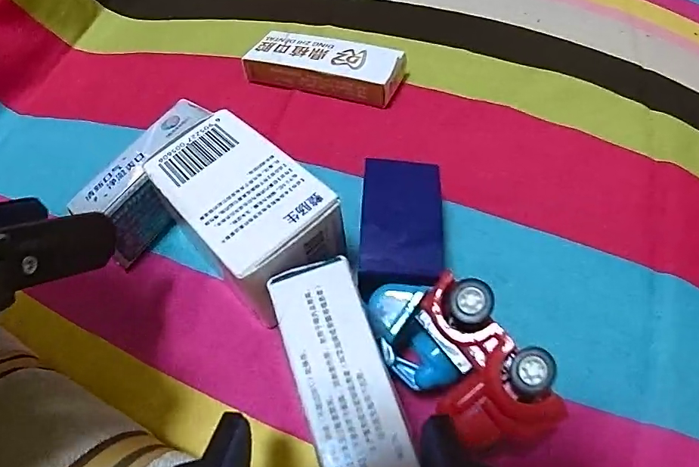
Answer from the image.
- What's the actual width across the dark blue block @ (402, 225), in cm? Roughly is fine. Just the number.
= 3
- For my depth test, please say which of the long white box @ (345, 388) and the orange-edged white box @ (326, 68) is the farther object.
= orange-edged white box
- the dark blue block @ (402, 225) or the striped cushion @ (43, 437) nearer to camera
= striped cushion
